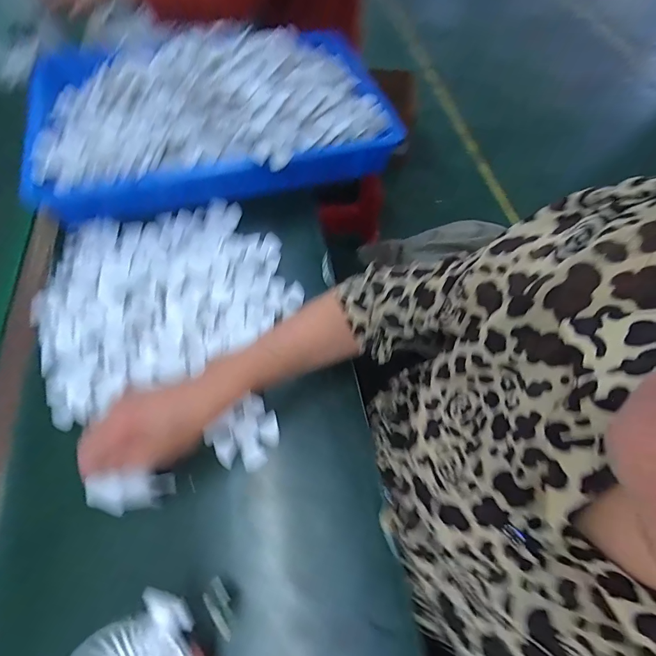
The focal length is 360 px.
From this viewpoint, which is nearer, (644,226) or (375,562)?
(644,226)

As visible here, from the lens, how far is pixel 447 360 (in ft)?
0.974

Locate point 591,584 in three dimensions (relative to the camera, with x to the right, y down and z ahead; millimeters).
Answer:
(153, 149, 207)

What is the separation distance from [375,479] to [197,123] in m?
0.563

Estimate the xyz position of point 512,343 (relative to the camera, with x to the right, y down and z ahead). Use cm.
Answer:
(12.8, 1.0, 24.8)

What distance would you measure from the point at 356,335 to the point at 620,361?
0.794 feet

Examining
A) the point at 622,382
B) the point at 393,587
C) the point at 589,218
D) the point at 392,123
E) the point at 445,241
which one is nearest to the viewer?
the point at 622,382

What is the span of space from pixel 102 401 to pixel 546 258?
448 millimetres

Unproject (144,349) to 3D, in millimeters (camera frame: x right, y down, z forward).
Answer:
(-222, 26, 433)

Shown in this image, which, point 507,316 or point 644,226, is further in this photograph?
point 507,316

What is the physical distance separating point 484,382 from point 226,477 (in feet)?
0.948

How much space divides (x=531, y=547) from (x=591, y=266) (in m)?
0.181

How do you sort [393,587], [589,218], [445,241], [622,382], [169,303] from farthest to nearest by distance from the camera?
[445,241] → [169,303] → [393,587] → [589,218] → [622,382]

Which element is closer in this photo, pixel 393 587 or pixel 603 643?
pixel 603 643

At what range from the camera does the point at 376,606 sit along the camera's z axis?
0.344 meters

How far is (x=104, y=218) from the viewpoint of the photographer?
0.536m

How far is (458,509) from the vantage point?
0.880 feet

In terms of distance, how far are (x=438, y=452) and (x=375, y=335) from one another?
0.483 feet

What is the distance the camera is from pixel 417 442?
0.308m

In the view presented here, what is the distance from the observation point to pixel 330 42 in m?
0.678

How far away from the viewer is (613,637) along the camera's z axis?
18.5 cm

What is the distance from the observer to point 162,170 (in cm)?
51.6

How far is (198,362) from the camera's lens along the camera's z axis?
1.391 feet
